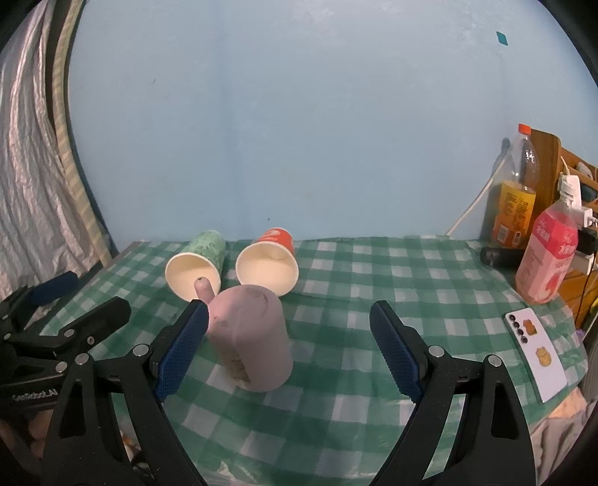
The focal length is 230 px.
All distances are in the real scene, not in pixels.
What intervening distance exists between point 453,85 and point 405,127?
0.14 metres

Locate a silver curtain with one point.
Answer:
(30, 187)

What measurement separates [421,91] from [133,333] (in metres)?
0.62

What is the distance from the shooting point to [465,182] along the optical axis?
1.154ft

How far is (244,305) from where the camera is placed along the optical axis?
0.19 metres

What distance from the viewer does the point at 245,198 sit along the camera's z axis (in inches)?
17.88

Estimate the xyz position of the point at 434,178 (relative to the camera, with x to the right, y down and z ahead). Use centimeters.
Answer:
(27.5, -12.3, 36.6)

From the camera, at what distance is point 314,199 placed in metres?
0.43

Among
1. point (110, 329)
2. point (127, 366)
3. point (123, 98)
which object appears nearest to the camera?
point (127, 366)

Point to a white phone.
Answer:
(535, 355)

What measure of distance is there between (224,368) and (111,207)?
59.9 centimetres

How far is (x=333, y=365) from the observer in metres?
0.23

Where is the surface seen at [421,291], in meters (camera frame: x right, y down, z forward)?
(0.200, 0.074, 0.305)

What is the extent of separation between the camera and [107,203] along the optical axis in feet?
1.73

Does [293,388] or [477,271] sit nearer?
[293,388]

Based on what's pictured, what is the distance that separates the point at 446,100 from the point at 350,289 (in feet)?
1.26

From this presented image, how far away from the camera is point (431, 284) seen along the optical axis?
313 mm

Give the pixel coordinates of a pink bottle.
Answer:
(548, 258)

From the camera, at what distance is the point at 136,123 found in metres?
0.40

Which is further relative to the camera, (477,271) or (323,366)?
(477,271)

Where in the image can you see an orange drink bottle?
[514,198]
